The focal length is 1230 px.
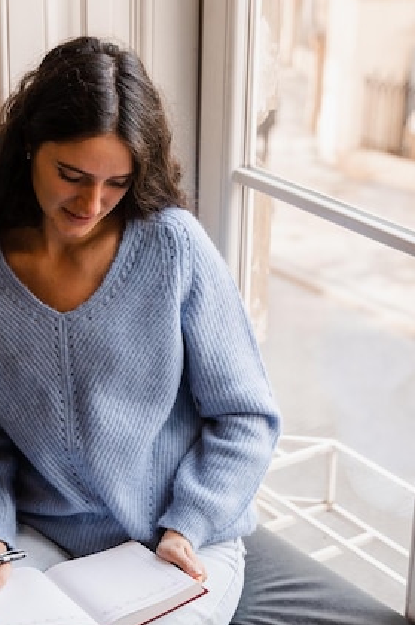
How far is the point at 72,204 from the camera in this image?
1685 mm

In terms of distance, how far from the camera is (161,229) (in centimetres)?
176

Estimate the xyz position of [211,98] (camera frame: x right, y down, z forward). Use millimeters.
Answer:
(8, -355, 2056)

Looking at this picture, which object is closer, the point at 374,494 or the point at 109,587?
the point at 109,587

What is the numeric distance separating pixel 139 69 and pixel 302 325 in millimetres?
999

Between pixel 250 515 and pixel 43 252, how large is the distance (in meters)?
0.51

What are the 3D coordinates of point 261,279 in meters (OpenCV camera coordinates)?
(0.09, -0.06, 2.16)

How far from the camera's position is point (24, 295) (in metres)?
1.75

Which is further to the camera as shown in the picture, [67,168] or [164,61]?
[164,61]

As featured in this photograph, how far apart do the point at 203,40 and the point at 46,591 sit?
94cm

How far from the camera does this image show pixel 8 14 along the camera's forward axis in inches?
72.1

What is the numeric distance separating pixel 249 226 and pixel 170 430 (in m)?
0.44

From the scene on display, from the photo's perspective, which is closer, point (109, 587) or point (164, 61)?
point (109, 587)

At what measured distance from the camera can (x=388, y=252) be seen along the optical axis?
1943 mm

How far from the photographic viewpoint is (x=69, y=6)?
6.23ft

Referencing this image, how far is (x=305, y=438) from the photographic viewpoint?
2182 mm

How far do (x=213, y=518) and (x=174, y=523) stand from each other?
0.06m

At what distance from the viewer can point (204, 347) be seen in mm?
1776

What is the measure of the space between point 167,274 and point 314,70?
43 centimetres

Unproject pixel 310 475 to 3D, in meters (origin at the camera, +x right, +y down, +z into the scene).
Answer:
(0.18, 0.29, 2.17)

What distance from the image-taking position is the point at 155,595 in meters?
1.63
